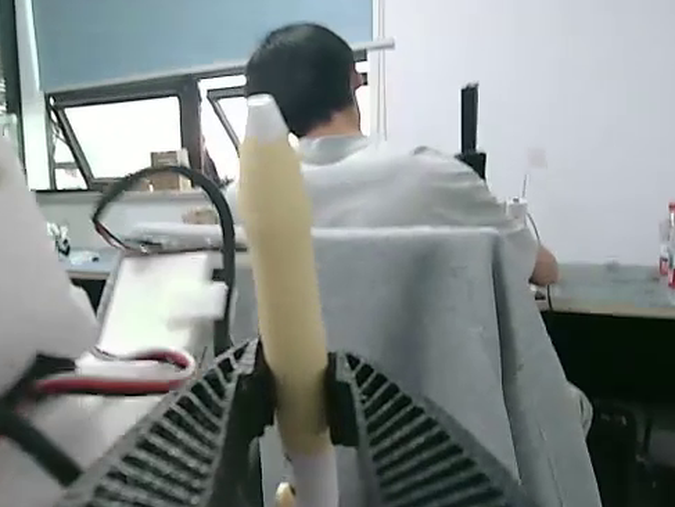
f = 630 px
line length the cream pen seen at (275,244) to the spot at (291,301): 12 millimetres
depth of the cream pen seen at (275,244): 113 millimetres
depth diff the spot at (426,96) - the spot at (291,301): 1540 millimetres
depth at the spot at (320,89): 849 millimetres
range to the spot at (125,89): 1974 millimetres
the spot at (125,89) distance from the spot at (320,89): 1328 millimetres
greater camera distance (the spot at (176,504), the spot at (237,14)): the spot at (237,14)
